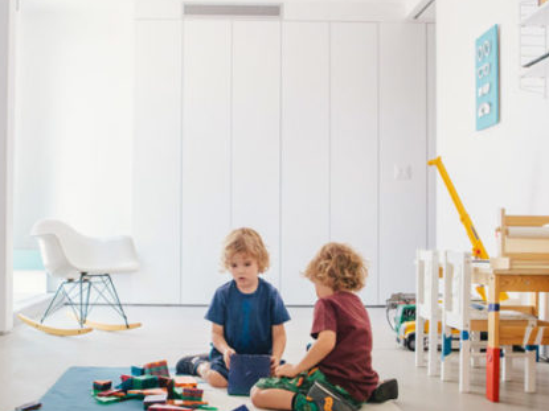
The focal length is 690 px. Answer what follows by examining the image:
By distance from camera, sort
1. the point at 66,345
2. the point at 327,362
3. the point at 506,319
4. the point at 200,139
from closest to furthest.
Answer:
1. the point at 327,362
2. the point at 506,319
3. the point at 66,345
4. the point at 200,139

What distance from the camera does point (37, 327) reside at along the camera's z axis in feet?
14.2

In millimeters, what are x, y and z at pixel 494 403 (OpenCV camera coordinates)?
(871, 795, 2879)

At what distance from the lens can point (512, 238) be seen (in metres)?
3.22

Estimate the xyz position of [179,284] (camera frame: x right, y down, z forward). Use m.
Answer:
(-0.87, 0.72, 6.26)

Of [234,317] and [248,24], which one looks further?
[248,24]

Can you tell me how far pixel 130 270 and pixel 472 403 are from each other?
3.31 meters

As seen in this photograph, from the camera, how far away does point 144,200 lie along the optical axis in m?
6.26

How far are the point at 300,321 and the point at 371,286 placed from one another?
1351mm

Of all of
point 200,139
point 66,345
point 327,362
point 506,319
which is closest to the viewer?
point 327,362

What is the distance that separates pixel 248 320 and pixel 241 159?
3.60m

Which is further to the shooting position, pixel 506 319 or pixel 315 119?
pixel 315 119

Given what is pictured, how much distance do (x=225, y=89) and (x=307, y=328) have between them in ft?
8.28

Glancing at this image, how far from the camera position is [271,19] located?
6468mm

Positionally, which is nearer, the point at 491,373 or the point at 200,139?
the point at 491,373

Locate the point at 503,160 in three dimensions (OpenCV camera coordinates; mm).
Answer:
(1391, -274, 4444)

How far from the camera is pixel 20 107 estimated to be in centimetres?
656

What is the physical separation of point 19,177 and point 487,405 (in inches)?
200

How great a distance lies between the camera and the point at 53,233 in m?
4.83

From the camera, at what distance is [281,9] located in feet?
21.3

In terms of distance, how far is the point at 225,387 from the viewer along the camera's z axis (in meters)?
2.88

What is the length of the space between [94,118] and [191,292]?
1.95m

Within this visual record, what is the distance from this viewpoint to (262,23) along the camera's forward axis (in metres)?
6.46
